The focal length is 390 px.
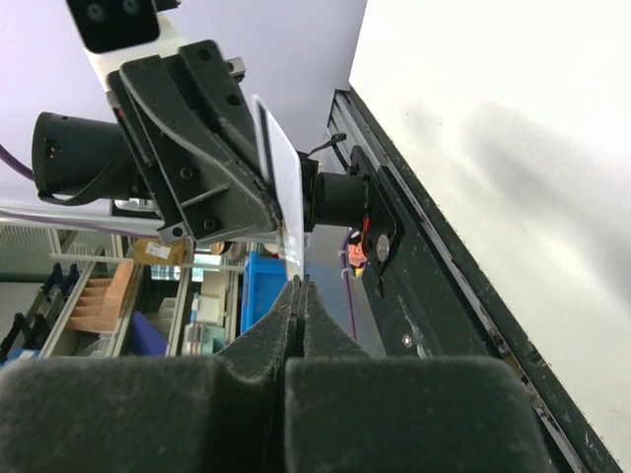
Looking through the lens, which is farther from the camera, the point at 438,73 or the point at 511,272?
the point at 438,73

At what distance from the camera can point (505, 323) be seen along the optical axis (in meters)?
0.23

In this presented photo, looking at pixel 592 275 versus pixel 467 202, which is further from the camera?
pixel 467 202

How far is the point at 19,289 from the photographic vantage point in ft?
8.30

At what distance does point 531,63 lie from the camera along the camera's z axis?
225 millimetres

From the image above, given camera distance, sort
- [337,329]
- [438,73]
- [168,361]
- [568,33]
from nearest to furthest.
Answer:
[168,361], [337,329], [568,33], [438,73]

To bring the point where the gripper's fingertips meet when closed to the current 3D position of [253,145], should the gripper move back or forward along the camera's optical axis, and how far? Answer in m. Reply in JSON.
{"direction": "forward", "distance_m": 0.026}

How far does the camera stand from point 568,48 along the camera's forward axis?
200 millimetres

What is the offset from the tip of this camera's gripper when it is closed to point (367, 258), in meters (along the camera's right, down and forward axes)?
(0.063, 0.004, 0.305)

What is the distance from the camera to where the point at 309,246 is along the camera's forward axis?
78.5 cm

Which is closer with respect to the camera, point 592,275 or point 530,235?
point 592,275

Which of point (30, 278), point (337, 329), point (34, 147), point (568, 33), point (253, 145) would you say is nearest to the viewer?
point (337, 329)

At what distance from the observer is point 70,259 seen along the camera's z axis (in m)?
2.52

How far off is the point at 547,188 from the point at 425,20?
236 mm

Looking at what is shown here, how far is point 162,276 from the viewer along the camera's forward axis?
285.6 cm

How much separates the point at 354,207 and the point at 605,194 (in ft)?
0.93

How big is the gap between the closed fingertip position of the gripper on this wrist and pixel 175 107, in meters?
0.11

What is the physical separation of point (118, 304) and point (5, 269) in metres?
1.02

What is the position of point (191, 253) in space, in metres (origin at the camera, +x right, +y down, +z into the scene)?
(-0.849, 0.102, 2.598)

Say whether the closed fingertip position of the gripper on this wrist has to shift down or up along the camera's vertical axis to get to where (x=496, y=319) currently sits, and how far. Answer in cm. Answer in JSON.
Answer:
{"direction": "down", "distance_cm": 3.1}

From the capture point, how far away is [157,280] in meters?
2.87

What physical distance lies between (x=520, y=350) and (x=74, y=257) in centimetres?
282.5

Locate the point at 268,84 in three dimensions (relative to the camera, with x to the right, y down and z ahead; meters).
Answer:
(-0.084, -0.263, 0.657)

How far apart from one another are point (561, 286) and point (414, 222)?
17.3 cm

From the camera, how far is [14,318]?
2206 millimetres

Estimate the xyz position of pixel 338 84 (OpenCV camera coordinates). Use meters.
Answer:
(0.036, -0.270, 0.674)

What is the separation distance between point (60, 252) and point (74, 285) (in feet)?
0.98
